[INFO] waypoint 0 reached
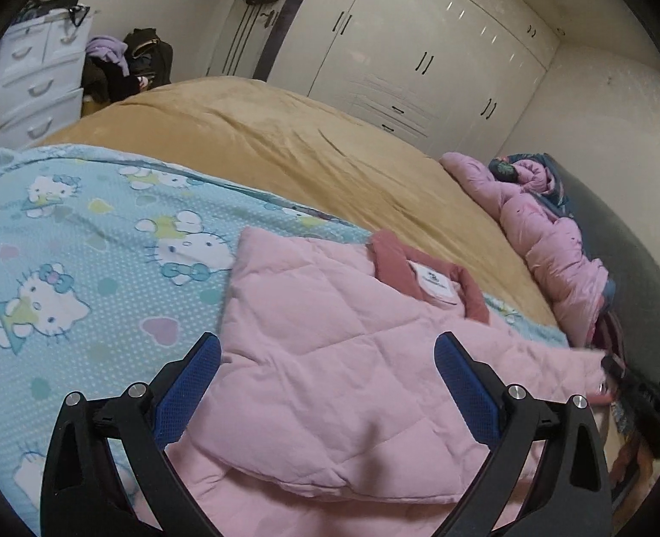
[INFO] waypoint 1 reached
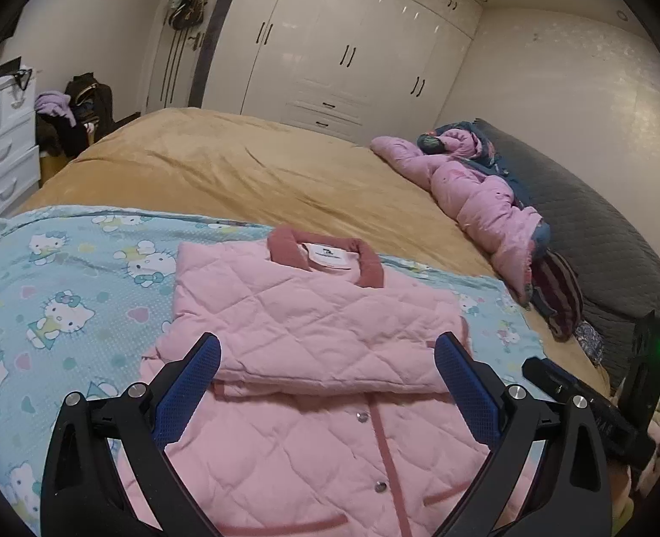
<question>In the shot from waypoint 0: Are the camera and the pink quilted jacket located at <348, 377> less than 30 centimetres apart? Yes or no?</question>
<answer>yes</answer>
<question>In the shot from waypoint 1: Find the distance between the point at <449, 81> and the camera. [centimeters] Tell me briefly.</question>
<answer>Roughly 211.6 centimetres from the viewpoint.</answer>
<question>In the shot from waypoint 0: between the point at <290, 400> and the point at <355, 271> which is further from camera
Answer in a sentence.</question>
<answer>The point at <355, 271> is deeper.</answer>
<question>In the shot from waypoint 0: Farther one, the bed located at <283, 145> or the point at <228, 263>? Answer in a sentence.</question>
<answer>The bed located at <283, 145> is farther.</answer>
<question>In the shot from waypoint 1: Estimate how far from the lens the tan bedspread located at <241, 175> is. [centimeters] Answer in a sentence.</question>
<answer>Its depth is about 70.4 centimetres.</answer>
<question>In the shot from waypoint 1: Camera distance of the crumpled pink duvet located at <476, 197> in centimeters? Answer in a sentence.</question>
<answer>The camera is 94.6 centimetres from the crumpled pink duvet located at <476, 197>.</answer>
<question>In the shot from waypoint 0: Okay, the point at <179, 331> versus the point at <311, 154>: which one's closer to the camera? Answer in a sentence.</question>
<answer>The point at <179, 331> sits closer.</answer>
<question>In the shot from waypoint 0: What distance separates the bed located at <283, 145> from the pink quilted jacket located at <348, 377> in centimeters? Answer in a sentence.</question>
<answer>They're about 54.1 centimetres apart.</answer>
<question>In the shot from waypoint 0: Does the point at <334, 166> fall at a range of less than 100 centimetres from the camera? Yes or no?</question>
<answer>yes</answer>
